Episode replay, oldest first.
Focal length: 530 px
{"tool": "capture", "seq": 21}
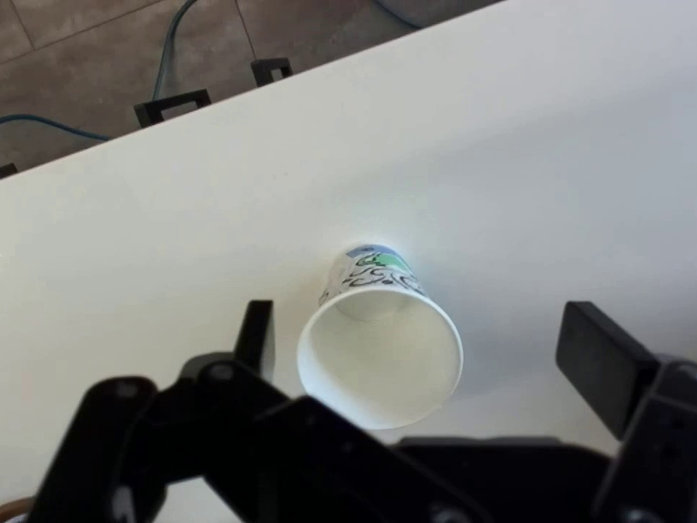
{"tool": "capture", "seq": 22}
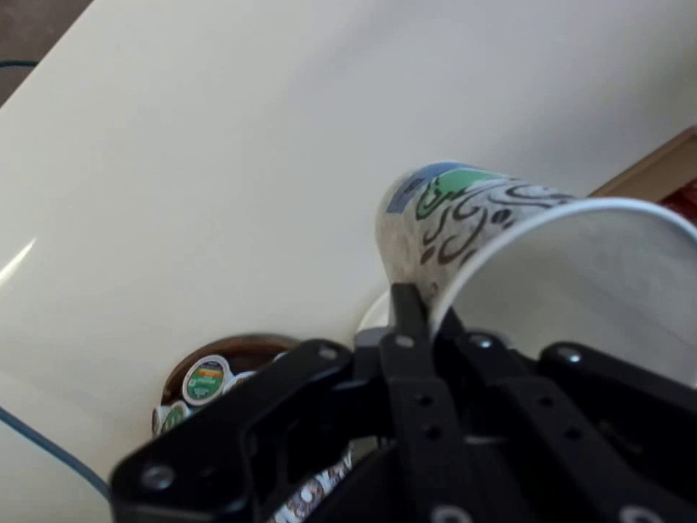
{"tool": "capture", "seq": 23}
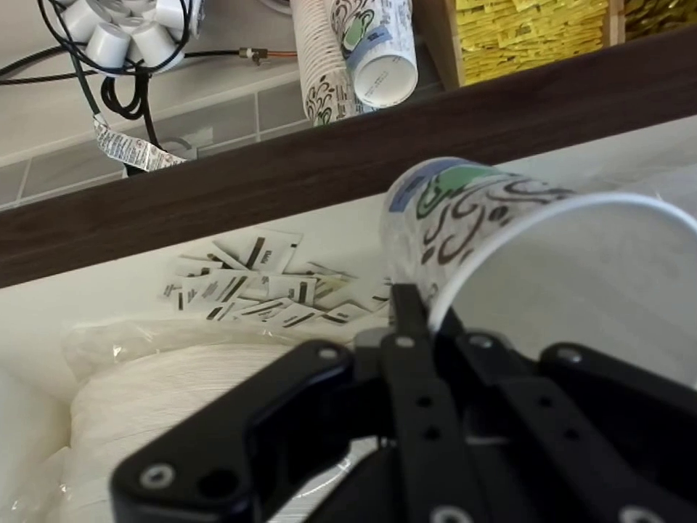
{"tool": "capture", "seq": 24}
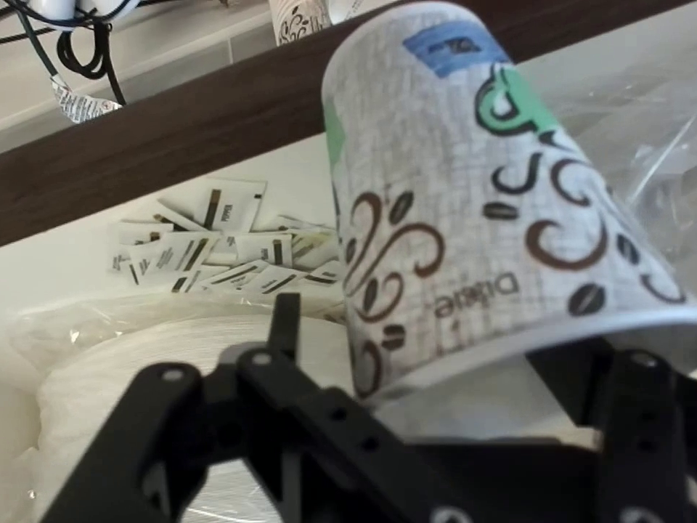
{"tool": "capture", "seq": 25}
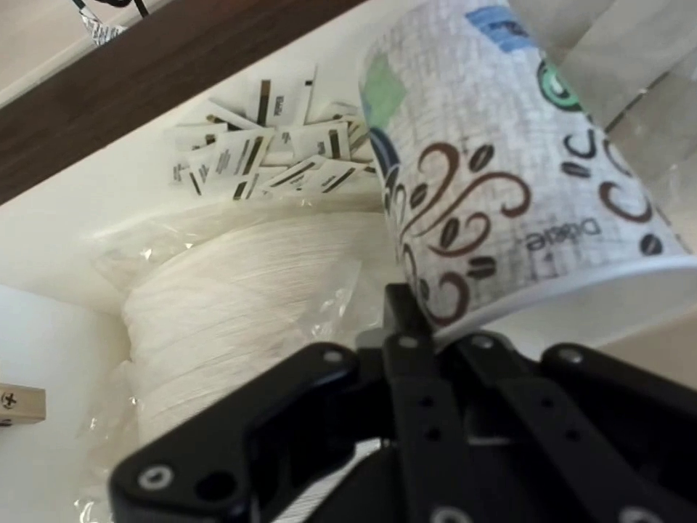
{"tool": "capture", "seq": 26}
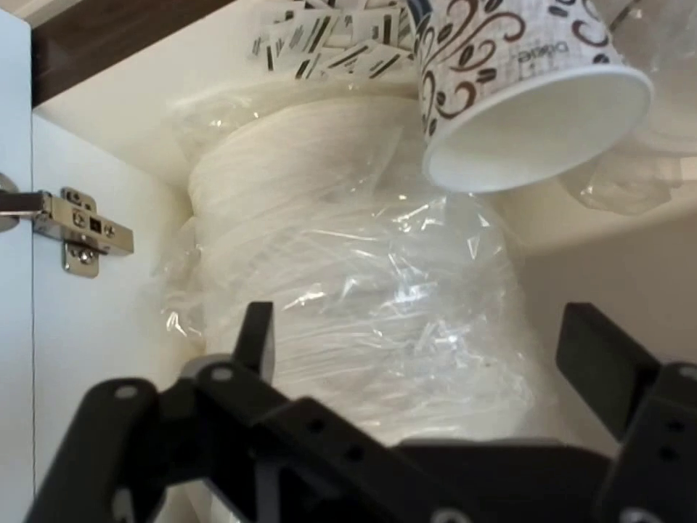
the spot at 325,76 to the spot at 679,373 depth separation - 20.5 cm
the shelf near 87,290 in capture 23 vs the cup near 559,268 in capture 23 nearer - the cup
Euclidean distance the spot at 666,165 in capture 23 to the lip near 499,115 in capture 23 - 7.9 cm
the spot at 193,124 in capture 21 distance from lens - 35.2 cm
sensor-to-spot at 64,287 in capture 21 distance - 39.5 cm
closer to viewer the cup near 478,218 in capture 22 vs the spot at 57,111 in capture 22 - the cup near 478,218 in capture 22
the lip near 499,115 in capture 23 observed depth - 25.8 cm
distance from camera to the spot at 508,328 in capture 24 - 11.3 cm
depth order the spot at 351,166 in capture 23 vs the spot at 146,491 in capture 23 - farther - the spot at 351,166 in capture 23
